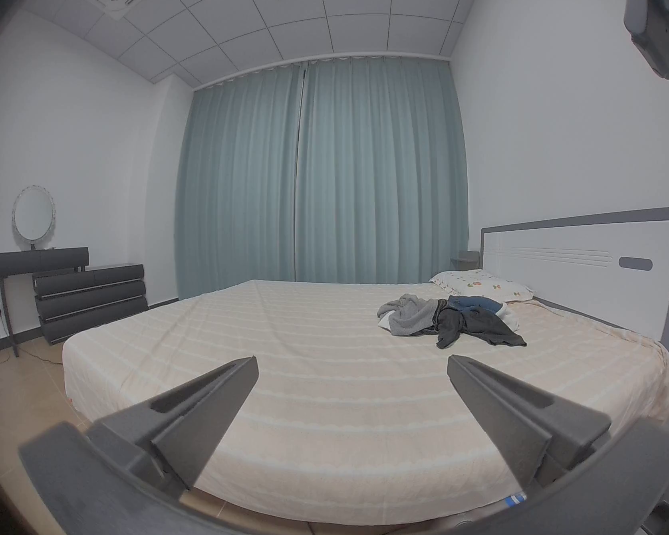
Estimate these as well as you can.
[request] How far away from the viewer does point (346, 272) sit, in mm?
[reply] Approximately 1953 millimeters.
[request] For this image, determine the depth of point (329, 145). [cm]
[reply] Approximately 185.2 centimeters.
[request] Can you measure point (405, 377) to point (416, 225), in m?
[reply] Approximately 1.636 meters.
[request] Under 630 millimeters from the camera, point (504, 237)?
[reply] Nope.
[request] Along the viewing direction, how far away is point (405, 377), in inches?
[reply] Approximately 17.4 inches.
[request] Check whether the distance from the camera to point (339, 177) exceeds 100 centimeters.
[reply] Yep.
